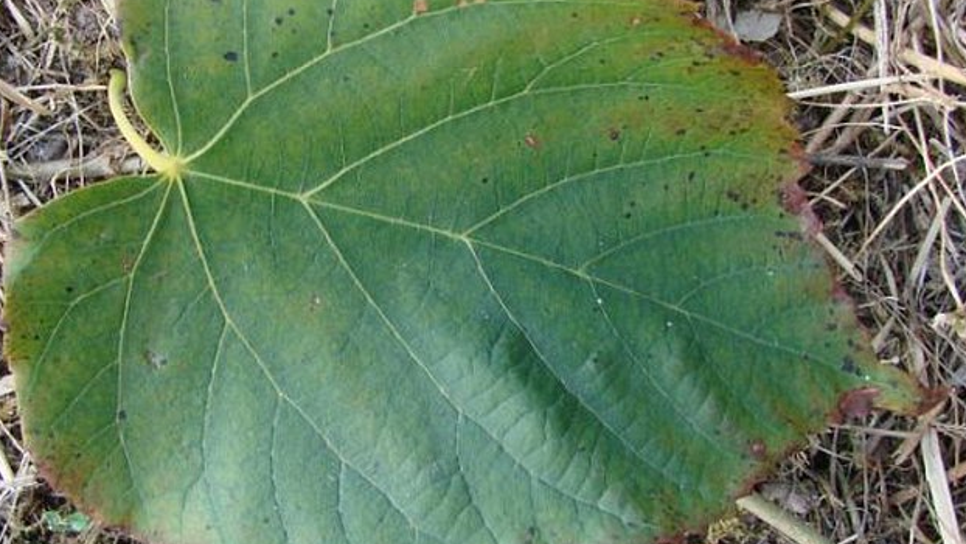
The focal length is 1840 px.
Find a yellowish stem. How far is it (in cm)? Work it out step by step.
Pixel: (134, 136)
Edges: (111, 72), (170, 177)
Size in pixels = √((170 - 111)² + (177 - 72)²) = 120 px
Physical size ≈ 1.7 cm
Distance from the camera = focal length × physical size / size in pixels = 1840 × 1.7 / 120 = 26.1 cm
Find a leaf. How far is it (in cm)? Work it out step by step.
Pixel: (423, 252)
Edges: (25, 221), (845, 302)
Size in pixels = √((845 - 25)² + (302 - 221)²) = 824 px
Physical size ≈ 11.5 cm
Distance from the camera = focal length × physical size / size in pixels = 1840 × 11.5 / 824 = 25.7 cm
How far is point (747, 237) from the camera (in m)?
0.254
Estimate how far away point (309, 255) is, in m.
0.260
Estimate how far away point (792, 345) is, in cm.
25.1
